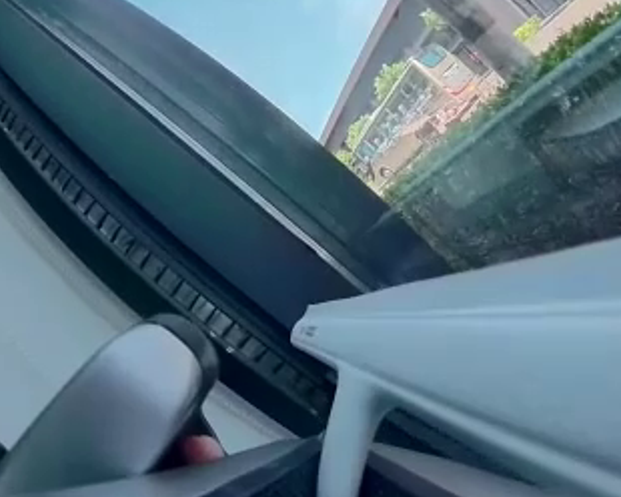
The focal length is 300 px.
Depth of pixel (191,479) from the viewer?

Its depth is about 63 mm.

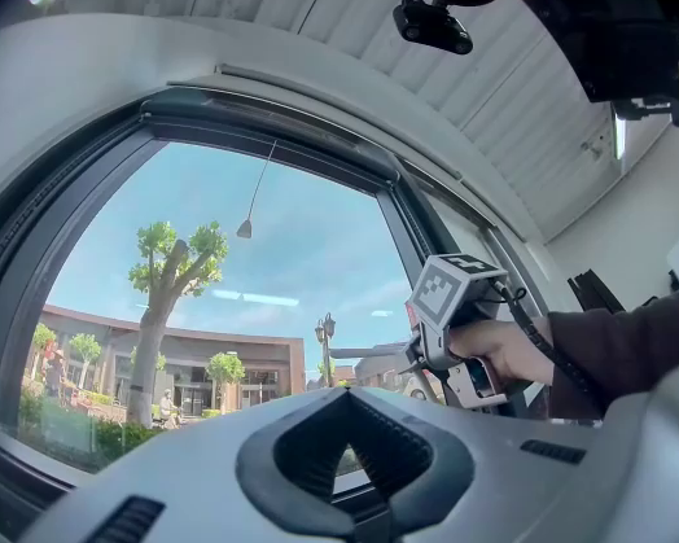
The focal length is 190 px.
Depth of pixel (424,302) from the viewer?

Its depth is about 206 mm.

